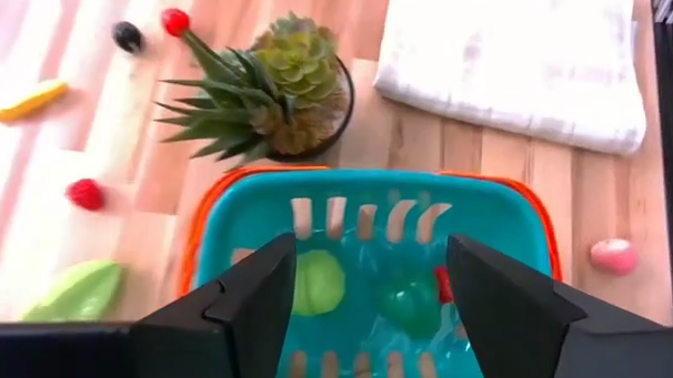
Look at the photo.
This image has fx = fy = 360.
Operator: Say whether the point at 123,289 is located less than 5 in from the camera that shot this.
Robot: No.
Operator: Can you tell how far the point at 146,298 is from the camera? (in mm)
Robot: Depth: 298 mm.
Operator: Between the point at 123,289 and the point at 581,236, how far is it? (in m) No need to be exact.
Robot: My estimate is 0.41 m.
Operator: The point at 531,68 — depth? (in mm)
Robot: 335 mm, roughly.
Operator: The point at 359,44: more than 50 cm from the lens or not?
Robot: No.
